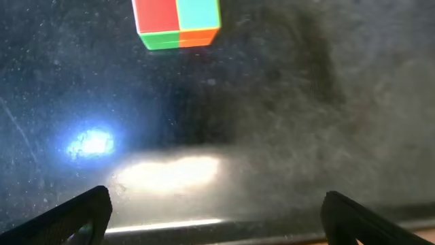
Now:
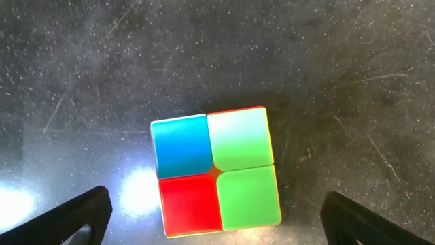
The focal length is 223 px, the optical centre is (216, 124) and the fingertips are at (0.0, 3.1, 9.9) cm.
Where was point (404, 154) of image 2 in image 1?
[307, 24]
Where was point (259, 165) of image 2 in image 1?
out of view
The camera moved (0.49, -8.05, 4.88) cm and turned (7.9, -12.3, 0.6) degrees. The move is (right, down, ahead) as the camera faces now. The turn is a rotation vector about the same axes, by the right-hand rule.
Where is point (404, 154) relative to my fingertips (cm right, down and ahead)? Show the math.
Same point in image 1: (307, 24)
Lens distortion: small
Corrected for the turn = (307, 24) rotated by (-7.9, 12.3, -0.6) degrees = (361, 49)
Shift in y = 49 − 154 = -105 px
Pixels from centre = 49 − 124 = -75 px
Depth = (focal length × move down − pixels from centre × move ahead) / shift = (223 × (-8.05) − (-75) × 4.88) / (-105) = (-1795.15 − (-366)) / (-105) = -1429.15 / (-105) = 13.6 cm
Right of the camera = (x − centre x) × depth / focal length = (404 − 216) × 13.6 / 223 = 11.5 cm
Down from the camera = (y − centre y) × depth / focal length = (154 − 124) × 13.6 / 223 = 1.8 cm
Offset = (right, down, depth) − fingertips = (11.5, 1.8, 13.6) − (0.0, 3.1, 9.9) = (11.5, -1.3, 3.7) cm
Between the fingers? no
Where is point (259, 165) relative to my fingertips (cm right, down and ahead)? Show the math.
Same point in image 1: out of view, so can't triangulate
Depth by eye ≈ 9.0 cm
Right of the camera = (x − centre x) × depth / focal length = (259 − 216) × 9.0 / 223 = 1.7 cm
Down from the camera = (y − centre y) × depth / focal length = (165 − 124) × 9.0 / 223 = 1.7 cm
Offset = (right, down, depth) − fingertips = (1.7, 1.7, 9.0) − (0.0, 3.1, 9.9) = (1.7, -1.4, -0.9) cm
Between the fingers? maybe
